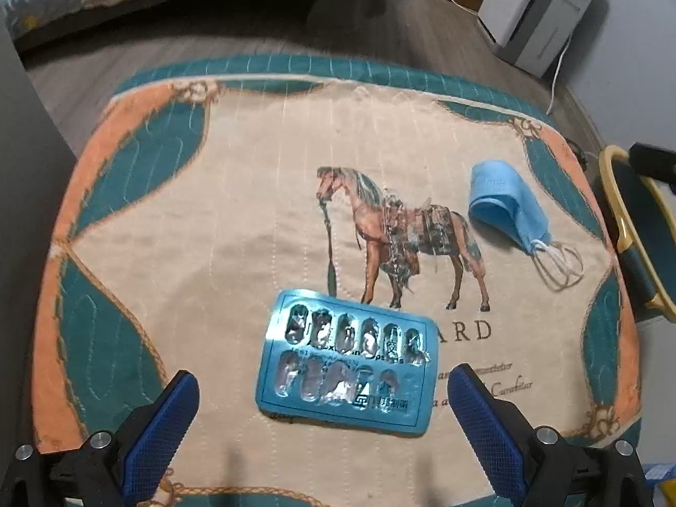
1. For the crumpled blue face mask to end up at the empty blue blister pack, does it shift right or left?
left
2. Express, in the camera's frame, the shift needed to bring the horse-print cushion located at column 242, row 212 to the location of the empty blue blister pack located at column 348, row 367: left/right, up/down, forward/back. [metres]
right by 0.065 m, down by 0.090 m, back by 0.035 m
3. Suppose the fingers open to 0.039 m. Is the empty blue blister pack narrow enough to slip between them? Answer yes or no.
no
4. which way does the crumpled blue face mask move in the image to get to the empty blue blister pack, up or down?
down
